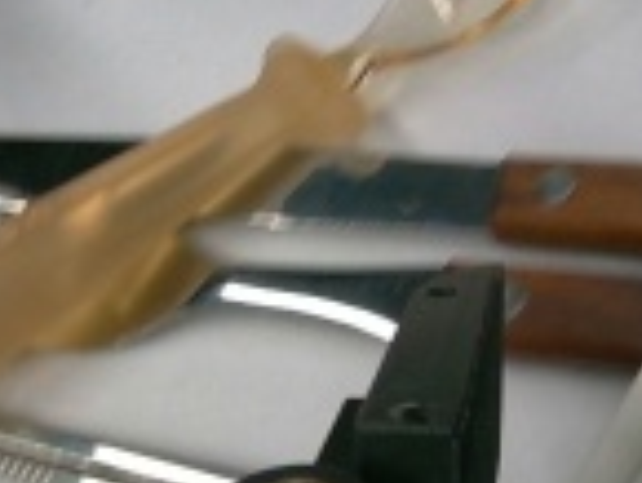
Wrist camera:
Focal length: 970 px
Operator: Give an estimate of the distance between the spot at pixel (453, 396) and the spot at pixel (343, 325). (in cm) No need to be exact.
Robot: 8
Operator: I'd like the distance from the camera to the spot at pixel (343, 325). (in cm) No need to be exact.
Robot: 15
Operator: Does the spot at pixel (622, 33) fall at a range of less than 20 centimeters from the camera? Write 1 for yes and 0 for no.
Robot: 1
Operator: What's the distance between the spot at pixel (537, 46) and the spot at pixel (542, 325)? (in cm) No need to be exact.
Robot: 6
